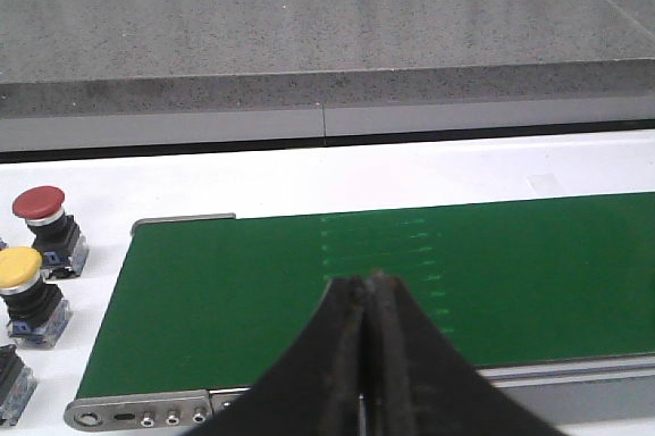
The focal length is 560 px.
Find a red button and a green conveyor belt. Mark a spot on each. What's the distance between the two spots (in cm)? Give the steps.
Red button: at (39, 202), depth ≈ 44.5 cm
Green conveyor belt: at (563, 278), depth ≈ 38.3 cm
Offset in the image plane ≈ 39.8 cm
Depth offset = 44.5 - 38.3 = 6.2 cm
Total distance = √(offset in the image plane² + depth offset²) = √(39.8² + 6.2²) = 40.3 cm
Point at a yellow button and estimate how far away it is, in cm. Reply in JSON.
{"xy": [21, 262], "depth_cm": 39.4}
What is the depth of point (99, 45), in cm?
62.4
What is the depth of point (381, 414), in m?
0.083
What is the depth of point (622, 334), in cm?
34.6
